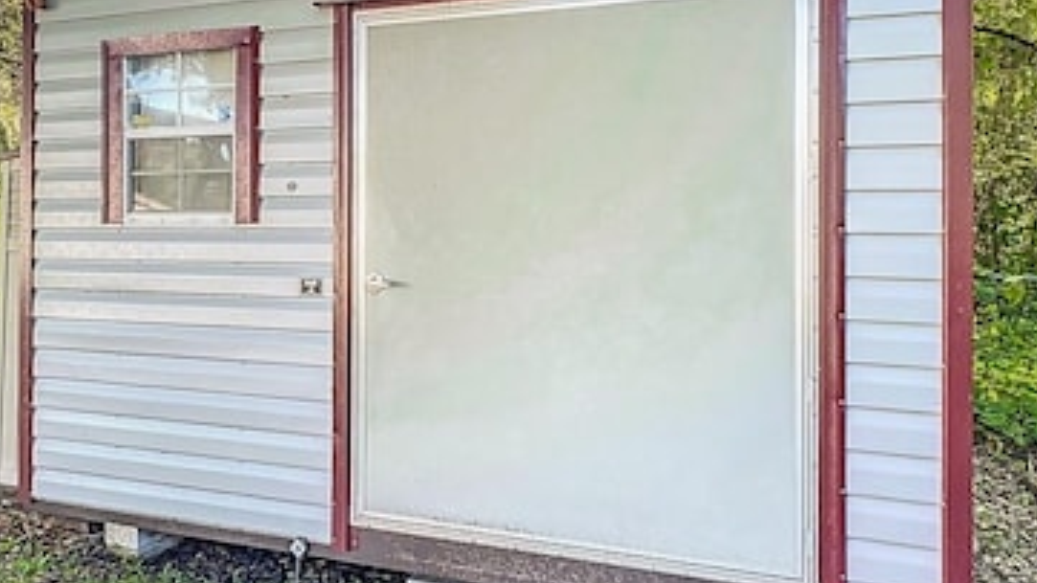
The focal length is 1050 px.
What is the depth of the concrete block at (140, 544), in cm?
382.0
